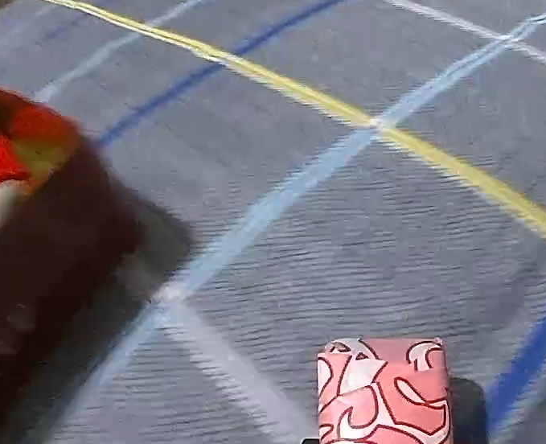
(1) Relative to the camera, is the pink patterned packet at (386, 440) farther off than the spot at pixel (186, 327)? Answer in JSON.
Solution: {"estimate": false}
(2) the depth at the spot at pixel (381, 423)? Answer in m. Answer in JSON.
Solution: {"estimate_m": 0.101}
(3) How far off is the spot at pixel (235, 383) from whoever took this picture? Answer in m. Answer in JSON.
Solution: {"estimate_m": 0.142}
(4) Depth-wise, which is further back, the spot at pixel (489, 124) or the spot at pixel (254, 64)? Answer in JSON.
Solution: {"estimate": "spot at pixel (254, 64)"}
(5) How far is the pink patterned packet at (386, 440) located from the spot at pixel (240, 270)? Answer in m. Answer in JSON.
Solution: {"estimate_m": 0.084}
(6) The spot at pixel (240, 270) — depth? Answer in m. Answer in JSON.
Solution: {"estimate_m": 0.168}
